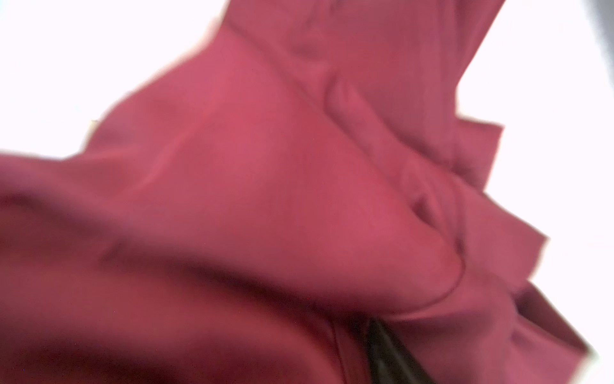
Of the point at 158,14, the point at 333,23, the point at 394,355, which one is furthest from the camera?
the point at 158,14

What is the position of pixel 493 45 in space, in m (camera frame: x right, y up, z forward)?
(0.118, 0.090, 0.131)

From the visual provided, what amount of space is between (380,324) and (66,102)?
0.255m

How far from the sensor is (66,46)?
164mm

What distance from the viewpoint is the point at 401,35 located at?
0.393 feet

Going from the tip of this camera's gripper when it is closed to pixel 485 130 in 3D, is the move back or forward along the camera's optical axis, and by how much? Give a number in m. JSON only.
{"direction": "forward", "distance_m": 0.036}

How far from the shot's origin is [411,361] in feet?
0.208

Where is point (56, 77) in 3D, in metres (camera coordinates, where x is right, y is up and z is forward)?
(-0.189, 0.091, 0.166)

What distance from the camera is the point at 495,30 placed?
5.15 inches

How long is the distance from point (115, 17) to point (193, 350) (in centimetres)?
21.9

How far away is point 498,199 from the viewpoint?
0.444 ft

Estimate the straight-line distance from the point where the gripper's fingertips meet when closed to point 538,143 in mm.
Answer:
174

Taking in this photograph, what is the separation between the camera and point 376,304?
3.06 inches

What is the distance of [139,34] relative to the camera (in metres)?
0.157

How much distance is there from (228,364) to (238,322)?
1.2 centimetres

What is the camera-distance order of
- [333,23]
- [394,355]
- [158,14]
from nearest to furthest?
[394,355] < [333,23] < [158,14]

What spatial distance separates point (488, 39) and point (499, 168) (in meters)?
0.074

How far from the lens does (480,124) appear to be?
132mm

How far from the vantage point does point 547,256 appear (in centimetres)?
13.3

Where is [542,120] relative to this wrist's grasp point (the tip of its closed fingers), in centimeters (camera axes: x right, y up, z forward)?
(14.8, 9.8, 3.7)

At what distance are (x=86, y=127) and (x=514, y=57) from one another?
298 millimetres

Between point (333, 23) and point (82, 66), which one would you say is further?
point (82, 66)

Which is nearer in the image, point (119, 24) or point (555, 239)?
point (555, 239)

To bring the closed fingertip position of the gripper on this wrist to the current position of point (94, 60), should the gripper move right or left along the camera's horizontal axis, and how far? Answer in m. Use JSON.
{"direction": "left", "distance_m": 0.154}

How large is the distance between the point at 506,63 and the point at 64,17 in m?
0.310

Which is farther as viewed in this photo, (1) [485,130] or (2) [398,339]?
(1) [485,130]

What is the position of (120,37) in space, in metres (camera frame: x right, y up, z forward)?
(-0.133, 0.115, 0.159)
